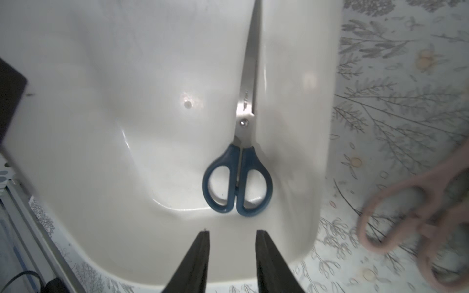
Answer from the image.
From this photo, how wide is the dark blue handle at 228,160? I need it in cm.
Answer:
around 3.1 cm
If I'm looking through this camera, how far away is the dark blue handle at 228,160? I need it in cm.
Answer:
around 14.6 cm
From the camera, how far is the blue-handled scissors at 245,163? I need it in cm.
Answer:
around 14.9 cm
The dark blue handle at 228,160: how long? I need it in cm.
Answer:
around 5.1 cm
